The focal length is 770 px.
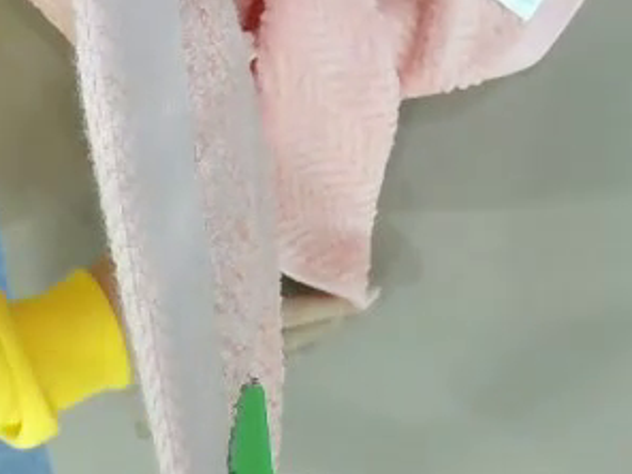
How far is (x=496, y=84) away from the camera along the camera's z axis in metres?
0.47

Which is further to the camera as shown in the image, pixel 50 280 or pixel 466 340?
pixel 50 280

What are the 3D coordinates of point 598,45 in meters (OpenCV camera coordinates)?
(0.177, -0.116, 0.450)

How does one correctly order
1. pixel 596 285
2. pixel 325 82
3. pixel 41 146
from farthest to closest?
pixel 41 146 > pixel 596 285 > pixel 325 82

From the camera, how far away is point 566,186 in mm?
477

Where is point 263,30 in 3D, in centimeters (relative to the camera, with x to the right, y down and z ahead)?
(-2.8, -11.4, 41.9)

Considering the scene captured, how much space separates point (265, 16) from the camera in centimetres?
41.7

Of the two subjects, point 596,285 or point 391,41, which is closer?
point 391,41

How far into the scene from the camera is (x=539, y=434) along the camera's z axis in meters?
0.52

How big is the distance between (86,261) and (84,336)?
0.380 ft

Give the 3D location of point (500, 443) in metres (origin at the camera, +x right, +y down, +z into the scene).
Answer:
(0.134, 0.146, 0.531)

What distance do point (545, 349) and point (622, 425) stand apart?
84mm

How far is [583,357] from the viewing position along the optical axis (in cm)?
50.3

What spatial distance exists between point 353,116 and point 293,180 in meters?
0.05

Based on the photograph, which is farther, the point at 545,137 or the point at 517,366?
the point at 517,366

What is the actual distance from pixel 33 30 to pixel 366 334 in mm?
326

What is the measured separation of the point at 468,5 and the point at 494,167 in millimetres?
105

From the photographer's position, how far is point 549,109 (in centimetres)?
46.7

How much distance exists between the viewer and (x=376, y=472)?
559mm

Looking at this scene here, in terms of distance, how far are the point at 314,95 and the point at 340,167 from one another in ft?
0.16

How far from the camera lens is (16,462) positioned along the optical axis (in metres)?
1.75

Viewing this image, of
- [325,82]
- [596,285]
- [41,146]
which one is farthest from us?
[41,146]

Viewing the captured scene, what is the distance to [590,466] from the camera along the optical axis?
521mm
